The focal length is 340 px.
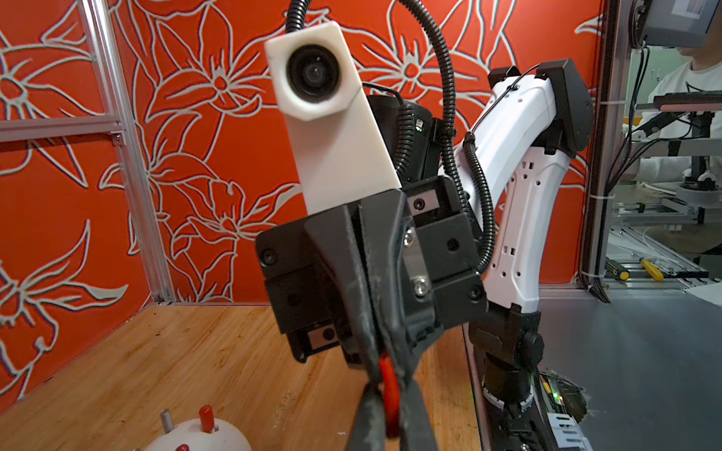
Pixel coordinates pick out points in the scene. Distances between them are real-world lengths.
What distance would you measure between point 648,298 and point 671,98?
0.38m

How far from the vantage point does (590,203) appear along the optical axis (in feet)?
2.19

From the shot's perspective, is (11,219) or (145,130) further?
(145,130)

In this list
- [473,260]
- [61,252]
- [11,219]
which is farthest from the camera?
[61,252]

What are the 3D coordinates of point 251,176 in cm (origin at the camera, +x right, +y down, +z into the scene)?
(-24.9, -11.0, 80.5)

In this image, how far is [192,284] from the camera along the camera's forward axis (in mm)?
926

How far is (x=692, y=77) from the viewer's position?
111.3 cm

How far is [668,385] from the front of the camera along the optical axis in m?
0.46

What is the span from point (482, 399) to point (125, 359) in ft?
2.07

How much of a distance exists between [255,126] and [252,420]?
53.9cm

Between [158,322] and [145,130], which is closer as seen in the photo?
[158,322]

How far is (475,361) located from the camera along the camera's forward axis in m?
0.56

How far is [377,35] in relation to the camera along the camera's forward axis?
25.88 inches

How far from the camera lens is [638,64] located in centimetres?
60.3

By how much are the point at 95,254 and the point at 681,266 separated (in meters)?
1.34

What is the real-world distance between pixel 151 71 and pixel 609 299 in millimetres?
1093

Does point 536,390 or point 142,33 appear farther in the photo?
point 142,33

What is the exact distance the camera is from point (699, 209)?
0.99 m

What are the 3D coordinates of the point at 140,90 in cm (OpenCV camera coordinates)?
(-49.3, -28.7, 79.4)

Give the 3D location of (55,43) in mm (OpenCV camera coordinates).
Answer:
(-587, -331, 691)

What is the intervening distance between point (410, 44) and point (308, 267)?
2.027ft

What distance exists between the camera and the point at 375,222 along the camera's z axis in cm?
14.0

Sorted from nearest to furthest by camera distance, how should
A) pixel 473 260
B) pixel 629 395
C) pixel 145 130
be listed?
pixel 473 260 → pixel 629 395 → pixel 145 130
